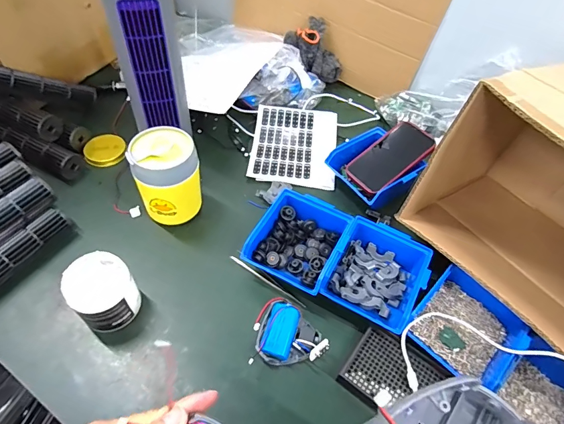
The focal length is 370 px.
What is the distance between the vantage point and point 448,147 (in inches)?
18.58

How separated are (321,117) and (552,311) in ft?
1.65

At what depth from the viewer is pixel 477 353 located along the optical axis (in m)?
0.48

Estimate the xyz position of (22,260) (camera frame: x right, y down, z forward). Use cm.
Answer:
(-36.4, 6.8, 52.4)

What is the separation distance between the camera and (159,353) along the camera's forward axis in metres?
0.48

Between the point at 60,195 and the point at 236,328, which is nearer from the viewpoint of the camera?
the point at 236,328

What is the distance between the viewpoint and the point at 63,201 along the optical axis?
0.61 m

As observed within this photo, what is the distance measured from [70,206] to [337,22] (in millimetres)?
653

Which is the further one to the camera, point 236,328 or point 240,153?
point 240,153

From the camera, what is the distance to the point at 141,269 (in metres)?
0.54

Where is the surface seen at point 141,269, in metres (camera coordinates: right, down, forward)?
(-0.203, 0.083, 0.539)

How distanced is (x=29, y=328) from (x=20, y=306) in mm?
39

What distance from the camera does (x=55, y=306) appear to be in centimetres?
49.8

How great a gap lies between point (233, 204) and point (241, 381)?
0.28 metres

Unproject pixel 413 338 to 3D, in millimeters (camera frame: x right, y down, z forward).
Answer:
(172, 165, 489)

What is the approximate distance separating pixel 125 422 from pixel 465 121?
460 mm

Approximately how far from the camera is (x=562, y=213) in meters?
0.63

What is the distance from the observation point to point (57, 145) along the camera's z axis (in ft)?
2.06

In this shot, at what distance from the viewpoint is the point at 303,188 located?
66.4 cm

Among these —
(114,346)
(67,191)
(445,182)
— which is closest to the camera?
(114,346)

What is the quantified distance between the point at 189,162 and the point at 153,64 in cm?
15.0

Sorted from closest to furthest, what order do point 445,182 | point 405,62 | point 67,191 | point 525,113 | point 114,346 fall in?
point 525,113, point 114,346, point 445,182, point 67,191, point 405,62
